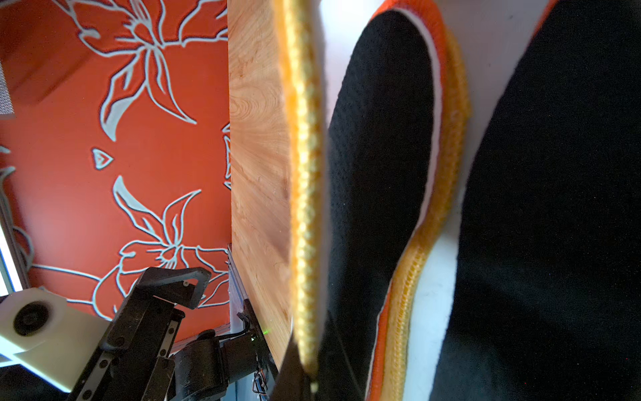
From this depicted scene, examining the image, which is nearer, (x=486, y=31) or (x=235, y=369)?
(x=486, y=31)

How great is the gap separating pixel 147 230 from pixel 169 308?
16.50 inches

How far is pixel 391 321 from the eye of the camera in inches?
5.43

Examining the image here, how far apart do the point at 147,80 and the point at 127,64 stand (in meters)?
0.039

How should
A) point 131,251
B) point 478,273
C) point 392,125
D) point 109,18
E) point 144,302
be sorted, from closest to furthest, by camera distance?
point 478,273 → point 392,125 → point 144,302 → point 109,18 → point 131,251

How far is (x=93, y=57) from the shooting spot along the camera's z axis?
43.9 cm

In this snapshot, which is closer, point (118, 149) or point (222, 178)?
point (118, 149)

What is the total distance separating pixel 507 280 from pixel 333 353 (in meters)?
0.061

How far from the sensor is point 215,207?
2.092ft

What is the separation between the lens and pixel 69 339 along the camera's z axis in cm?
19.6

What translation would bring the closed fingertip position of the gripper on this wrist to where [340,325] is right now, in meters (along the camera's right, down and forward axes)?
(0.017, 0.031, 0.055)

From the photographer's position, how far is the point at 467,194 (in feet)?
0.264

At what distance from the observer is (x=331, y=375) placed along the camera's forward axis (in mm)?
62

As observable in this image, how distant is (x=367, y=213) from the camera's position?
4.77 inches

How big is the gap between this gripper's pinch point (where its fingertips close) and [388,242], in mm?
49

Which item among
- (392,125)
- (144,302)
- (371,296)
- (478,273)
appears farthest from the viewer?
(144,302)

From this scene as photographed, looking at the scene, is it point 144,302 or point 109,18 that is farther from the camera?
point 109,18

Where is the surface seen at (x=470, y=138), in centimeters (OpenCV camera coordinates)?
(7.0, -2.4, 10.0)

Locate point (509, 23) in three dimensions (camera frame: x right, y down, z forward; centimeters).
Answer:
(7.6, -6.1, 8.6)

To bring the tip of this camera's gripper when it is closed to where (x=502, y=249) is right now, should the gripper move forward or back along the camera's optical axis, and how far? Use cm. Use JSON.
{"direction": "back", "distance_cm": 2.1}

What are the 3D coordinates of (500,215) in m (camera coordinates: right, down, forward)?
(0.062, 0.006, 0.074)

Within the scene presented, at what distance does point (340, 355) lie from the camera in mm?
69

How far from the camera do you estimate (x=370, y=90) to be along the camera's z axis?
0.110 metres

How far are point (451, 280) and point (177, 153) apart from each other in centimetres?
61.6

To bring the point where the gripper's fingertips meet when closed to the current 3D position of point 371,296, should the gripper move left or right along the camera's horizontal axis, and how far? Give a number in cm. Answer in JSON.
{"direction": "right", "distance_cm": 3.2}

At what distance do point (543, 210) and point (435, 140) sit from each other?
0.038 meters

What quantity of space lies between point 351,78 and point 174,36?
56.3cm
